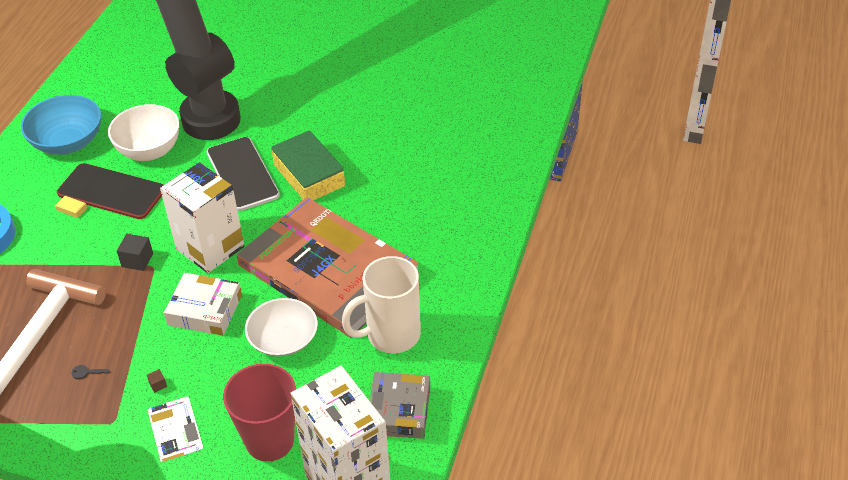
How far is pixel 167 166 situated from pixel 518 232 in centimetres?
56.1

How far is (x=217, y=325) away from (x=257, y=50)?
629mm

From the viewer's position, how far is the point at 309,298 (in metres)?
1.56

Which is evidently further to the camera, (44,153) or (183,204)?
(44,153)

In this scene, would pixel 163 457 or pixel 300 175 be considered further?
pixel 300 175

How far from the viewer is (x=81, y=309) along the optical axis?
5.217 feet

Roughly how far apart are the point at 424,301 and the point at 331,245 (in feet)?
0.53

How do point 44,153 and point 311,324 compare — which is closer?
point 311,324

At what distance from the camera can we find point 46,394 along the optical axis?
1.49 meters

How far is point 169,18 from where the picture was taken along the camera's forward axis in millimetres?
1693

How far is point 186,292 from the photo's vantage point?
1.57m

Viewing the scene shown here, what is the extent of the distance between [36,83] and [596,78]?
5.503 feet

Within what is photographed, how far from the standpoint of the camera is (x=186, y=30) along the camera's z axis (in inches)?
67.11

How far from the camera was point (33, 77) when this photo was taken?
3.45 metres

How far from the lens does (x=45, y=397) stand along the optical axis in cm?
148.9

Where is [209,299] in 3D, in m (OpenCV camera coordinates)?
(-0.293, 0.081, 1.560)

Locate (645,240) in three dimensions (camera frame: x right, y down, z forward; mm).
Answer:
(570, 1, 2940)
